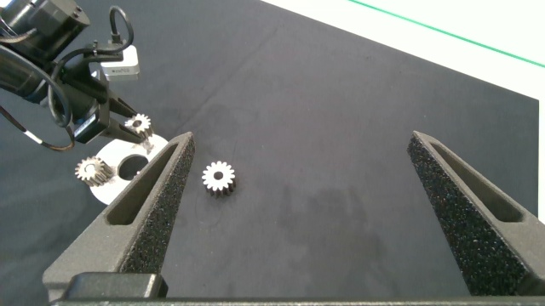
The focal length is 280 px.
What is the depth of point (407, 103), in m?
0.574
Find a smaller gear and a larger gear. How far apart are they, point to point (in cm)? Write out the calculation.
Smaller gear: at (218, 178), depth ≈ 44.6 cm
Larger gear: at (139, 123), depth ≈ 43.8 cm
Gap across the image ≈ 15.2 cm
Depth gap = 44.6 − 43.8 = 0.8 cm
Straight-line distance = √(gap across the image² + depth gap²) = √(15.2² + 0.8²) = 15.2 cm
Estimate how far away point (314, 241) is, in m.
0.417
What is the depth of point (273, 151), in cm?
49.5
